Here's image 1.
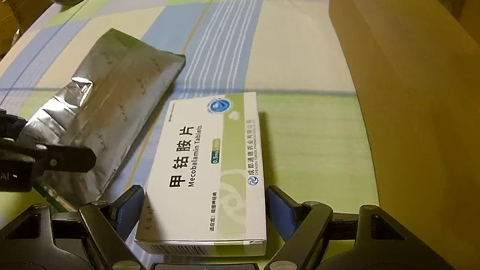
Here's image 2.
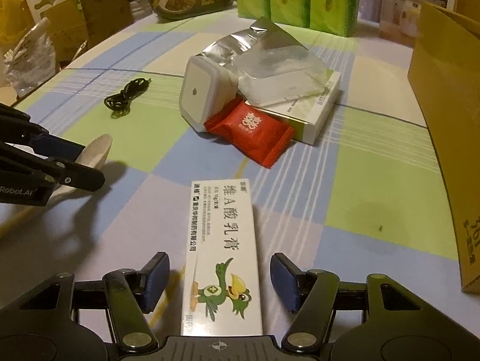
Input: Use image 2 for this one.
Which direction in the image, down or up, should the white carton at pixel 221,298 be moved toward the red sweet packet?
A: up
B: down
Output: A
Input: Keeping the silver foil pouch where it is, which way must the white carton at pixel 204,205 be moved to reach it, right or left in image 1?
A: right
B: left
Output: B
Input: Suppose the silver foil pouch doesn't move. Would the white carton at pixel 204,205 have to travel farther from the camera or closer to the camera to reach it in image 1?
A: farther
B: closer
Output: A
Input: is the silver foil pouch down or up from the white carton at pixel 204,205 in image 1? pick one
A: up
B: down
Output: A
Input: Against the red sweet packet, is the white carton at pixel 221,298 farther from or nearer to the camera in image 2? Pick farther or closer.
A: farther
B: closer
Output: B
